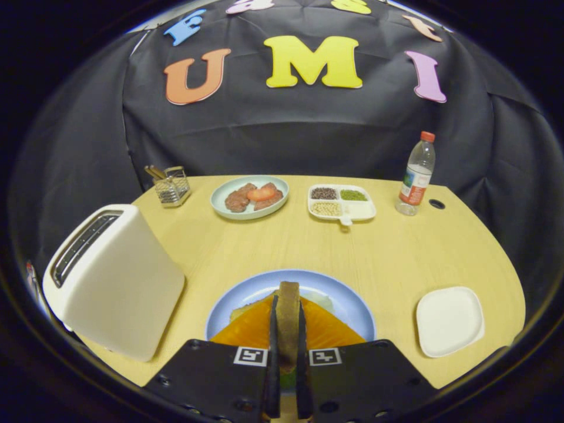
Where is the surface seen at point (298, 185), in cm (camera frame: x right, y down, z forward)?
(5.0, -9.1, 58.3)

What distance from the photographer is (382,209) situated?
439 mm

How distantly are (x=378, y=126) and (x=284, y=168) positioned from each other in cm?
42.5

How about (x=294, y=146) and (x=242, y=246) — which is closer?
(x=242, y=246)

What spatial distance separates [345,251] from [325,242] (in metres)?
0.045

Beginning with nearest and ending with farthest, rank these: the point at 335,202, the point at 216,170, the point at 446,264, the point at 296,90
the point at 446,264
the point at 335,202
the point at 296,90
the point at 216,170

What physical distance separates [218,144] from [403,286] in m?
0.784

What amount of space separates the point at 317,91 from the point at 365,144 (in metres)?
0.297

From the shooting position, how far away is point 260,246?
13.59 inches

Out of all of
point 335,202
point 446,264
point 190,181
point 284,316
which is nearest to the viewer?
point 284,316

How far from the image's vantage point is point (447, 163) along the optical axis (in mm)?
580

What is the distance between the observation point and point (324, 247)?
335mm

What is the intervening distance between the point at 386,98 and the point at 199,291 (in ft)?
2.818

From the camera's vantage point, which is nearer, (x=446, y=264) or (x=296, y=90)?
(x=446, y=264)

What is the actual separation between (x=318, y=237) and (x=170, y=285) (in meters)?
0.282

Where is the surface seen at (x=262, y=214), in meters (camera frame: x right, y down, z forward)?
(-0.044, 0.008, 0.419)

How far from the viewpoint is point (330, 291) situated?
230mm

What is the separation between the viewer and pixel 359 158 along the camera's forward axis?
67.0 cm

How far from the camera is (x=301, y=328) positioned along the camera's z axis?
8.8cm

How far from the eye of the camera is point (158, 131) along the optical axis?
0.644 m

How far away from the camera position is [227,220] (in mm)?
430

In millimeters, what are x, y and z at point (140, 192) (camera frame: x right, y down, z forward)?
(-723, -116, 755)
